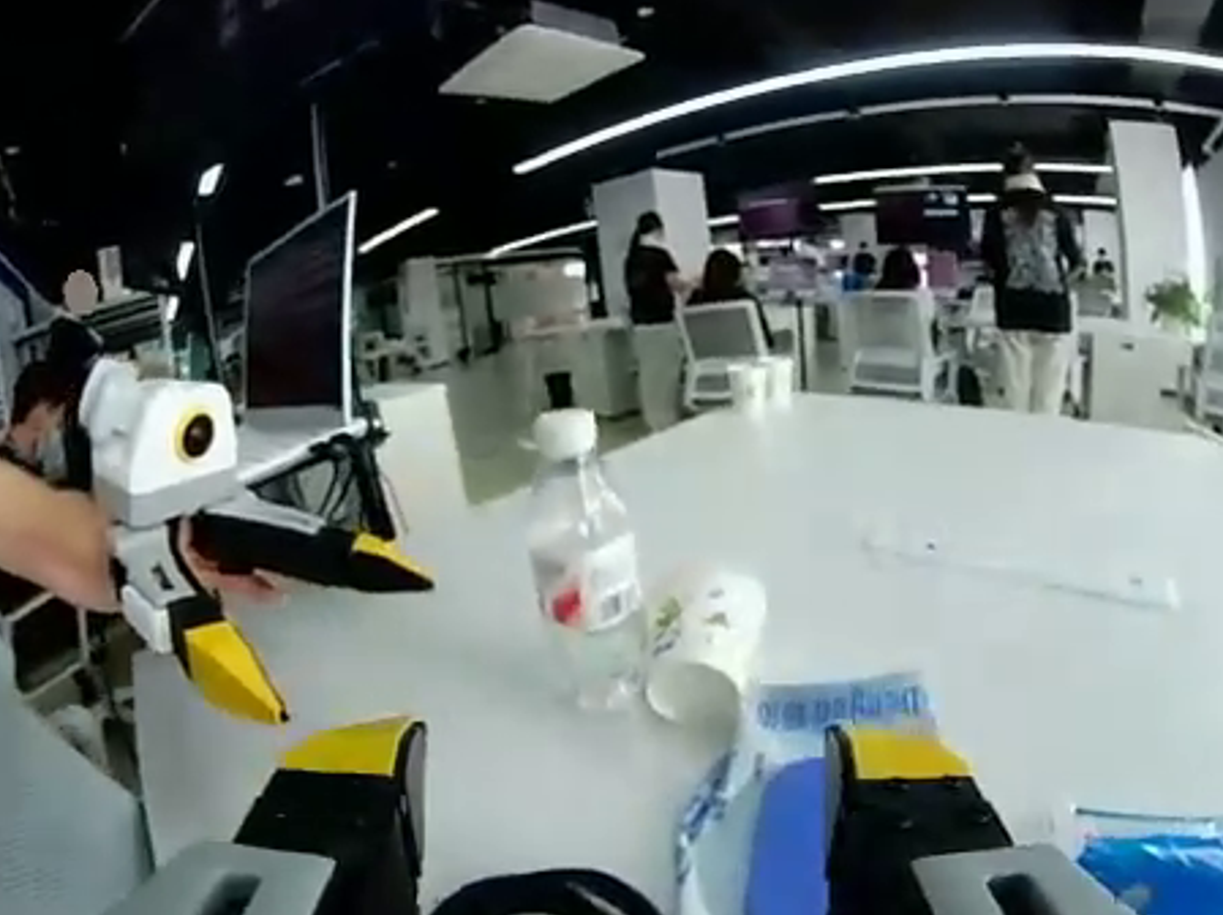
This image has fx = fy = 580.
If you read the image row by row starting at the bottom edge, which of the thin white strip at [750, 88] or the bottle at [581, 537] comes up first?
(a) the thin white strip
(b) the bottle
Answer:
b
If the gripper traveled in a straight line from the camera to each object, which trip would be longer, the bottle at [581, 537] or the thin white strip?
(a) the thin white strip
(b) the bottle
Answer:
a
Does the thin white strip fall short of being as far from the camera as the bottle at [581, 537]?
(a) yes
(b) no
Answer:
b
